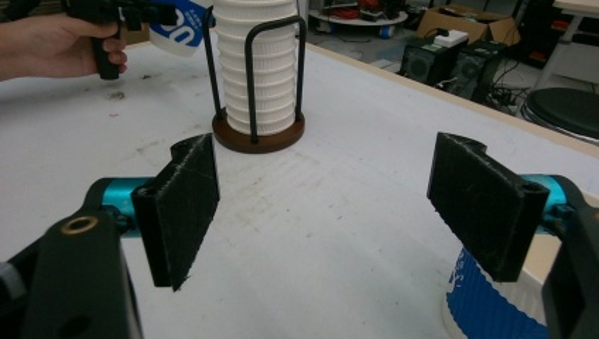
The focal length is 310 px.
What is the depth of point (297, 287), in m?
0.210
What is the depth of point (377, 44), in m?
2.616
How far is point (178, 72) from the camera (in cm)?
48.3
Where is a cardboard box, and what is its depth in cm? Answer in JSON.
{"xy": [492, 26], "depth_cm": 207.2}
